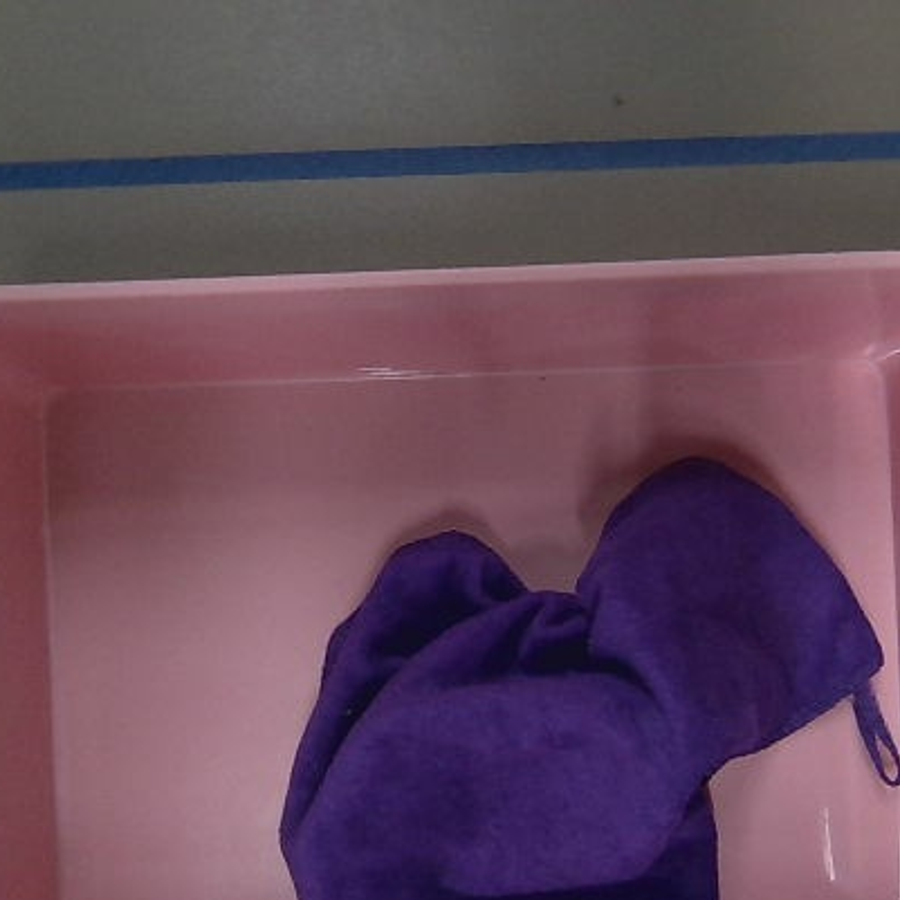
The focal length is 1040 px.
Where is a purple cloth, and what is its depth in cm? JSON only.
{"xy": [497, 831], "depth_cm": 32.9}
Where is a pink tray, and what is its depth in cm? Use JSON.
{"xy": [126, 492], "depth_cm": 36.8}
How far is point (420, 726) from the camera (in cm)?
31.8
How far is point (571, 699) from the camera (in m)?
0.303
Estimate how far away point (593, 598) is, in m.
0.317
